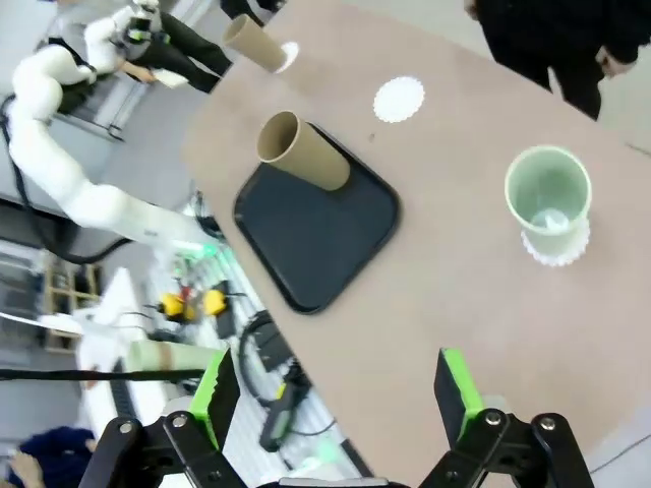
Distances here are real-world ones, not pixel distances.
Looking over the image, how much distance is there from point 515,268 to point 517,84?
29.4cm

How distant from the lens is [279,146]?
1.893 ft

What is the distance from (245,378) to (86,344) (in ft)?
3.165

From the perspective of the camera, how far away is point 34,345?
2.557m

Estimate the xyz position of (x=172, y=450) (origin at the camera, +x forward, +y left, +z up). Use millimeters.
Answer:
(90, 45, -57)

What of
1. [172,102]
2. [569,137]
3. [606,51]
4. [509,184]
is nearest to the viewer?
[509,184]

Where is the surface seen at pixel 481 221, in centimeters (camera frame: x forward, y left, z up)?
(48.8, -21.6, 4.9)

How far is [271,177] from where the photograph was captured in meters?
0.737

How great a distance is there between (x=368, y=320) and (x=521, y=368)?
23.8 cm

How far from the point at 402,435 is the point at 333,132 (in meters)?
0.539

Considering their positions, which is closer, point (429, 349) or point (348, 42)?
point (429, 349)

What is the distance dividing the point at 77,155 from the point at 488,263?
456.4cm

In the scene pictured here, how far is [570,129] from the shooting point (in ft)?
1.410

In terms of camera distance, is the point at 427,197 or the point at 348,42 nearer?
the point at 427,197

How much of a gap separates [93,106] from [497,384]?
15.118 ft

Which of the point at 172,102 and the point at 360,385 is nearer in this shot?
the point at 360,385

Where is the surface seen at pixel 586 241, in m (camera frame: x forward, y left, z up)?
(0.396, -0.334, 0.019)

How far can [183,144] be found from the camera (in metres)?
0.998

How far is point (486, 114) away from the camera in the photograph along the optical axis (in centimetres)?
51.0

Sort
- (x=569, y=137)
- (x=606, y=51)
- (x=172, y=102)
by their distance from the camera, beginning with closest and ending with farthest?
(x=569, y=137) → (x=606, y=51) → (x=172, y=102)

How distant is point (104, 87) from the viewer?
3372 millimetres

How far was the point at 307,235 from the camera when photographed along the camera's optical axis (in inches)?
25.67

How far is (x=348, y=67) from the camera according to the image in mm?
693
